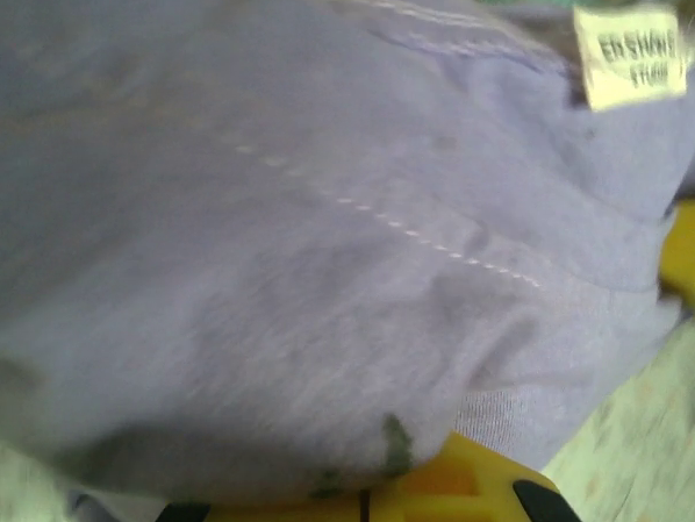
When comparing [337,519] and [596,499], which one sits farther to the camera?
[596,499]

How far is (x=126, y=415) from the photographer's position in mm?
69

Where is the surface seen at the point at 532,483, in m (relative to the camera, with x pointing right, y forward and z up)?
(0.026, 0.062, -0.031)

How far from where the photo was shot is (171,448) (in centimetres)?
6.8

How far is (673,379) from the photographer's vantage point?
1.612 ft

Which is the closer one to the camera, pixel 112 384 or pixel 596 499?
pixel 112 384

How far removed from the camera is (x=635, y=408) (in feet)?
1.41

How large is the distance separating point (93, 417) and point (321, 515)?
0.04 meters

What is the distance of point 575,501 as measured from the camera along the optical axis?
1.120 ft

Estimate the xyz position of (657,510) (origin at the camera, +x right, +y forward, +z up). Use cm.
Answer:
(27.5, 39.0, -22.2)

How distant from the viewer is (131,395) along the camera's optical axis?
0.07m

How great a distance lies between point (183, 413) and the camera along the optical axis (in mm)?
68

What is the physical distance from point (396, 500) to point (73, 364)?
53mm

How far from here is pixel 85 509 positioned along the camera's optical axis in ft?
0.62

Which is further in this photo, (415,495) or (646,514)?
(646,514)

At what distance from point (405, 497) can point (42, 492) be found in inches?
7.54

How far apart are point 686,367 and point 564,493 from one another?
298 millimetres

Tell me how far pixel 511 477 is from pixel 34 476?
0.666 ft

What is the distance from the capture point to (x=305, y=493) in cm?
6.5

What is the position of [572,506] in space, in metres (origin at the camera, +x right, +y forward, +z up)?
(0.172, 0.338, -0.188)
